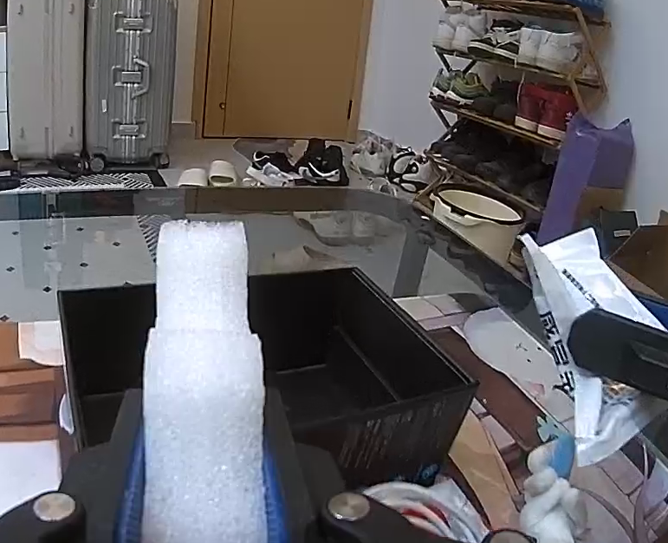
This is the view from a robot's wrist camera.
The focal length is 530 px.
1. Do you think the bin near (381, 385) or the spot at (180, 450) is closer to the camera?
It's the spot at (180, 450).
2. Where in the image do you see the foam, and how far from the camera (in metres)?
(204, 402), 0.10 m
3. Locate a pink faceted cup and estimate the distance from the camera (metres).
I can't spot any pink faceted cup.
